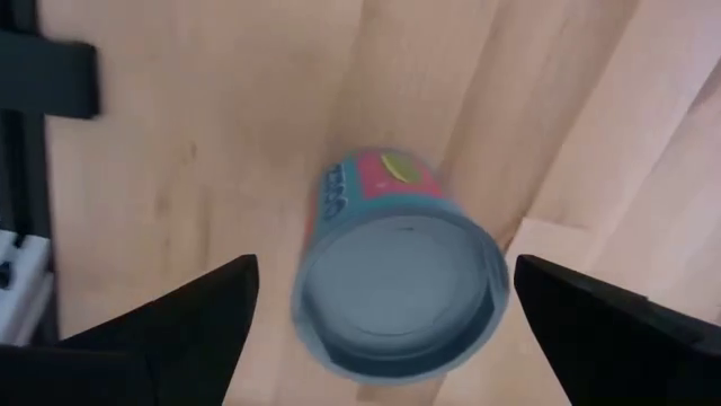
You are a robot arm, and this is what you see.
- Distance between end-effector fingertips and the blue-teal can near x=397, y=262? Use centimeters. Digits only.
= 0.4
